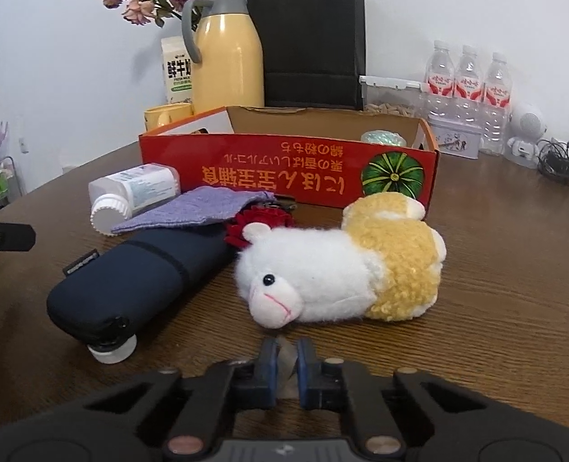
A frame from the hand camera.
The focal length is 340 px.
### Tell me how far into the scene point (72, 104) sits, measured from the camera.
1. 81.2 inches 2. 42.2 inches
2.

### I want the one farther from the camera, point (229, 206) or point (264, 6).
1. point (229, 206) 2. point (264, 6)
2.

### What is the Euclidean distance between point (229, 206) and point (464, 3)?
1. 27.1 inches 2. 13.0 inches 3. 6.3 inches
1.

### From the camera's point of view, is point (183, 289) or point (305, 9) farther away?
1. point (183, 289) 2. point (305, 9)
2.

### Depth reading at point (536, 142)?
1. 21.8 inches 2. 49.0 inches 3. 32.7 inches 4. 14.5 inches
1.

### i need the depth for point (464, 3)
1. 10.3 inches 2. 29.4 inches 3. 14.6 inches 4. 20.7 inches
4.

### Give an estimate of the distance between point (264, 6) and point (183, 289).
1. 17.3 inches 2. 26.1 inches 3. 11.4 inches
2.

